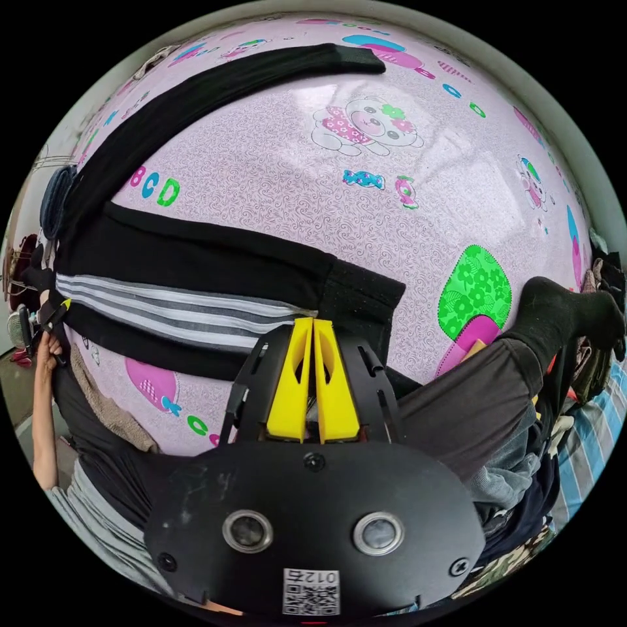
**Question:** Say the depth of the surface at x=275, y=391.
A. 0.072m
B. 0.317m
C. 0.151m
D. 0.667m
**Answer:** A.

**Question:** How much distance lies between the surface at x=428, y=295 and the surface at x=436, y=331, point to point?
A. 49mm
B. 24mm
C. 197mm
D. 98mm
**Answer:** A.

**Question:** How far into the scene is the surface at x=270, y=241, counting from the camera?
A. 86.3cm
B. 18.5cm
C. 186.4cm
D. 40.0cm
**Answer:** B.

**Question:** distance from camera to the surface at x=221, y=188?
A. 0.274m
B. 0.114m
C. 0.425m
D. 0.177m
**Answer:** D.

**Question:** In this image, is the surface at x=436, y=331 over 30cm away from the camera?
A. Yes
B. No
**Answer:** B.

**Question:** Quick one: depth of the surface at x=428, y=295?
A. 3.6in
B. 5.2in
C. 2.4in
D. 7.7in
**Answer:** D.

